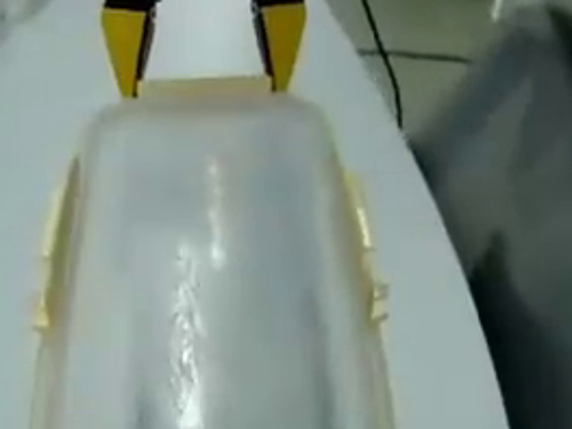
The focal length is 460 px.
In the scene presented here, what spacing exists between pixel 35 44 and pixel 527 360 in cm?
65.9

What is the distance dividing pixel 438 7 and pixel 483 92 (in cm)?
280.7

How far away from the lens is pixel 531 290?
0.309 meters

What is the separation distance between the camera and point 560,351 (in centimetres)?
27.2

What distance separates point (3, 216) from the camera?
0.331 m

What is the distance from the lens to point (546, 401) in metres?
0.265

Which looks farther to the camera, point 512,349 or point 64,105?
point 64,105

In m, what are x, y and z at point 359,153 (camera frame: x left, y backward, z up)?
(-0.065, -0.400, 0.054)

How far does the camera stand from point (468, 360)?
279mm

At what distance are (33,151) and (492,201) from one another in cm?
40.6

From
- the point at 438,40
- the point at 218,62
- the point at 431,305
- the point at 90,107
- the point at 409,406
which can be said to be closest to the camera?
the point at 409,406

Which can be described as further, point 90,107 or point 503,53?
point 90,107

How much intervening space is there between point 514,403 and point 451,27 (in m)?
2.702

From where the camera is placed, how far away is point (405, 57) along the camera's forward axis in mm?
2162

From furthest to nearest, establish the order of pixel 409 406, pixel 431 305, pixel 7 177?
pixel 7 177, pixel 431 305, pixel 409 406

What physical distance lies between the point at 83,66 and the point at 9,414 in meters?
0.404

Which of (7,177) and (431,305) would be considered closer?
(431,305)

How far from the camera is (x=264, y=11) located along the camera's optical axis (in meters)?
0.198

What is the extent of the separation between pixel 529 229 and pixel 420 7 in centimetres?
278.4

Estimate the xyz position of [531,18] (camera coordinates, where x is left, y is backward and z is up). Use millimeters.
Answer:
(-195, -302, 161)

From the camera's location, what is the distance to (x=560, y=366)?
267mm

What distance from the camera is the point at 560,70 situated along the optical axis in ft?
0.931

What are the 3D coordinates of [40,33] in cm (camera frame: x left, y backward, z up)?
(33.2, -56.1, 27.8)
